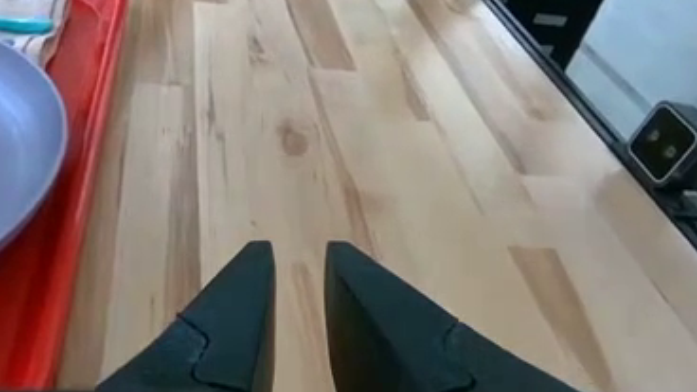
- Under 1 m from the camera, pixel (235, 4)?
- Yes
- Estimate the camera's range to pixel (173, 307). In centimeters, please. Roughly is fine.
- 29 cm
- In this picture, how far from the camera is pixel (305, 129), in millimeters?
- 427 mm
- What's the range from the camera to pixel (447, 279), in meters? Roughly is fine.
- 0.35 m
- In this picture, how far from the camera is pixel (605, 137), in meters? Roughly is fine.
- 0.51 m
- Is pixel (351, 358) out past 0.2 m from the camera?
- No
